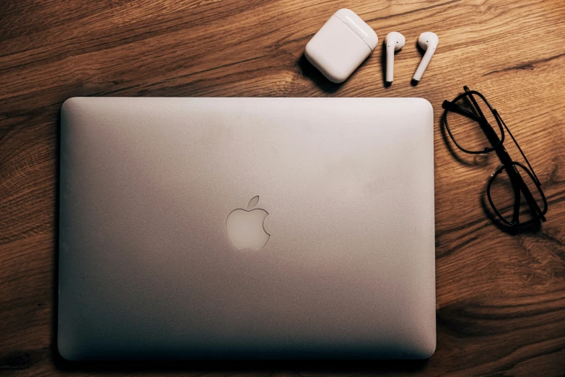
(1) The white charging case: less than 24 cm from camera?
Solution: nope
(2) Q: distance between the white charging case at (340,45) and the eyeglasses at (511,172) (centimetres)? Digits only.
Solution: 18.1
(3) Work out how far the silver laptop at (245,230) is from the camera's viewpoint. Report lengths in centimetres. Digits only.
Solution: 42.3
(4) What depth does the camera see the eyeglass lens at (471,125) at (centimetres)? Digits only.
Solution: 47.1
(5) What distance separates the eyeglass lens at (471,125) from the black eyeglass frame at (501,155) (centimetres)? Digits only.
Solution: 3.6
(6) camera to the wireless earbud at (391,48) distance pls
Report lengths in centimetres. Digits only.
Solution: 46.2
